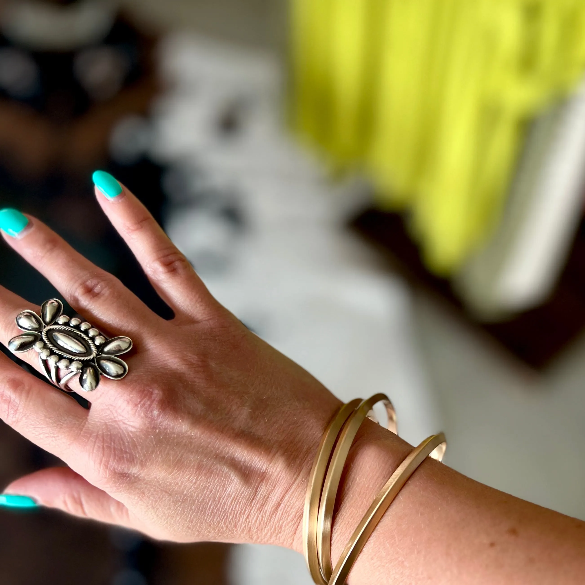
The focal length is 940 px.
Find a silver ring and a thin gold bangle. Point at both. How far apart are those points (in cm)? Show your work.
Silver ring: at (70, 347), depth ~ 29.6 cm
Thin gold bangle: at (338, 474), depth ~ 29.5 cm
Gap across the image ~ 9.3 cm
Depth gap = 29.6 - 29.5 = 0.1 cm
Straight-line distance = sqrt(gap across the image**2 + depth gap**2) = sqrt(9.3**2 + 0.1**2) = 9.3 cm
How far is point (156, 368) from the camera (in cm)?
30.5
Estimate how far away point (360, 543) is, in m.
0.289
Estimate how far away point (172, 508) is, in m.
0.309
